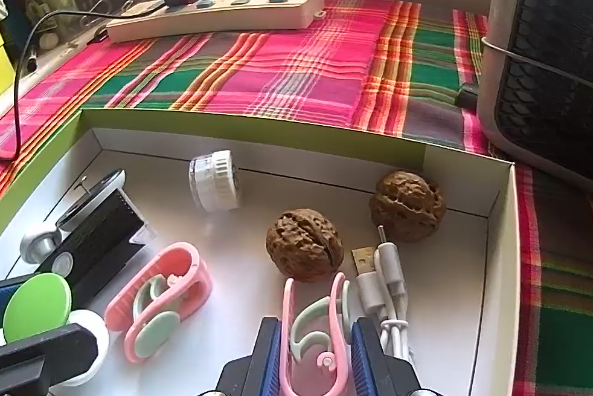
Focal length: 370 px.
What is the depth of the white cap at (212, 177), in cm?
15.9
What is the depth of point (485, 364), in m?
0.109
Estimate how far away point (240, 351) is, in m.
0.131
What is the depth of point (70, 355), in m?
0.094
